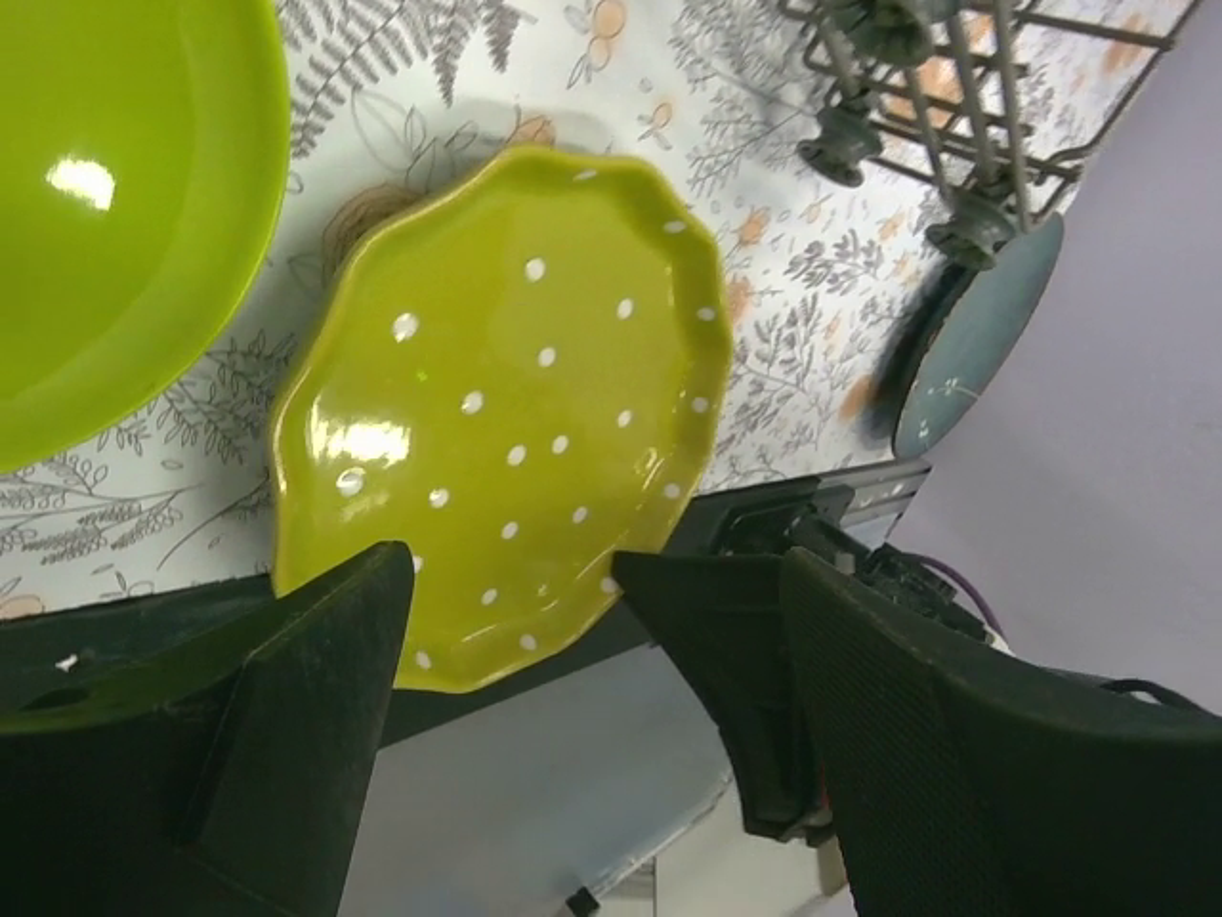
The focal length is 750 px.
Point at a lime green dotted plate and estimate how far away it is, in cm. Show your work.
Position in the image: (499, 405)
Endpoints: (416, 589), (624, 159)
Apparent span = √((624 - 416)² + (589 - 159)²) = 478 px
Actual span ≈ 16.3 cm
Distance from the camera = focal length · actual span / apparent span = 750 · 16.3 / 478 = 25.6 cm
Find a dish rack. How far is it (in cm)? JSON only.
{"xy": [999, 190], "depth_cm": 26.8}
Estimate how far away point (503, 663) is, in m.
0.297
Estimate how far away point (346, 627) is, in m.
0.112
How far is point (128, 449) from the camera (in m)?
0.196
